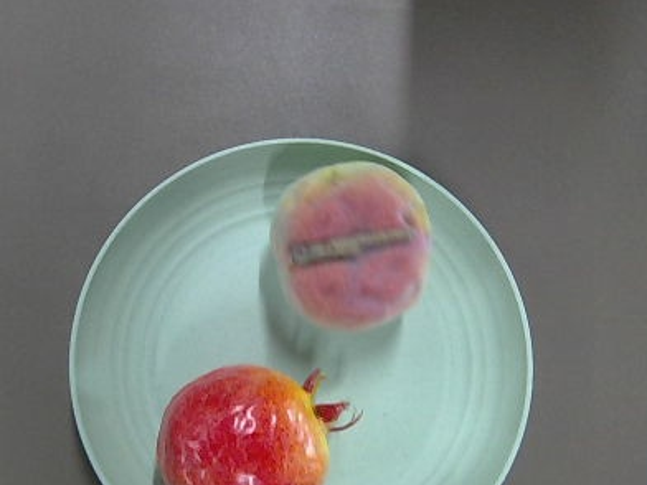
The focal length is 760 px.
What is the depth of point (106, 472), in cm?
37.2
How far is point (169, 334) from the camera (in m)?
0.403
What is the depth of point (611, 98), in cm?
42.8
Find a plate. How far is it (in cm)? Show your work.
Position in the image: (182, 299)
Edge pixels: (70, 367), (532, 367)
Apparent span = 532 - 70 = 462 px
Real span: about 23.3 cm
Distance from the camera = focal length * real span / apparent span = 760 * 23.3 / 462 = 38.3 cm
